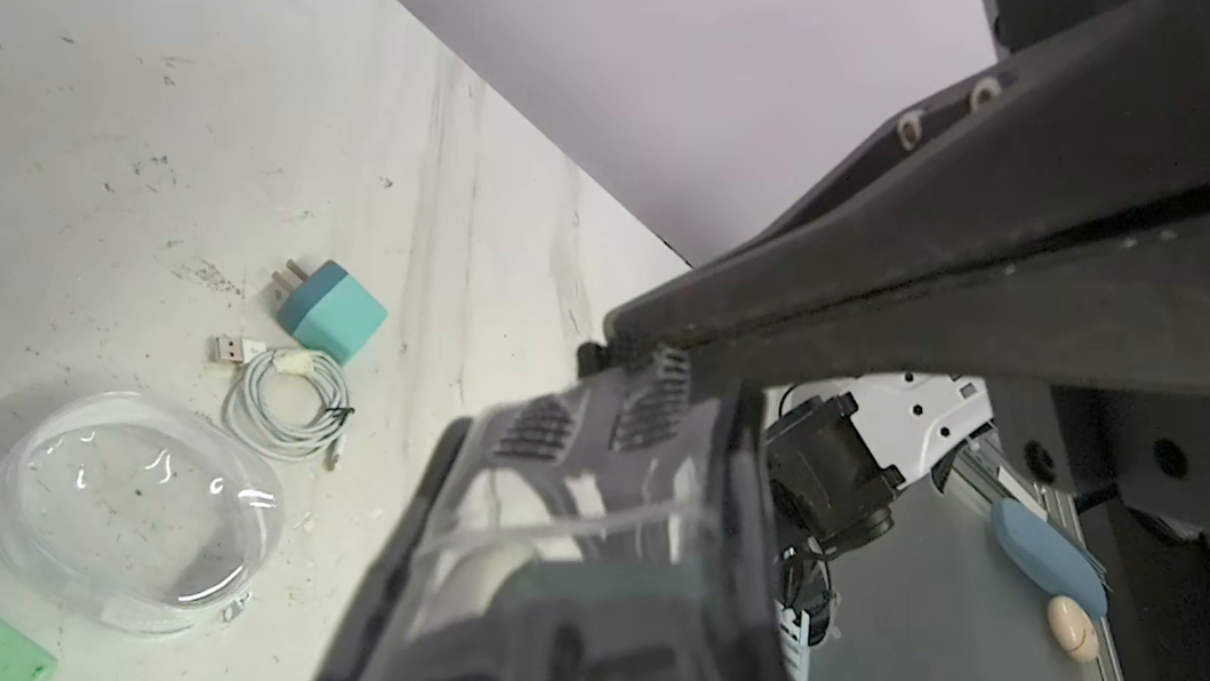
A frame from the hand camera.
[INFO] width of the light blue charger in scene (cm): 4.8
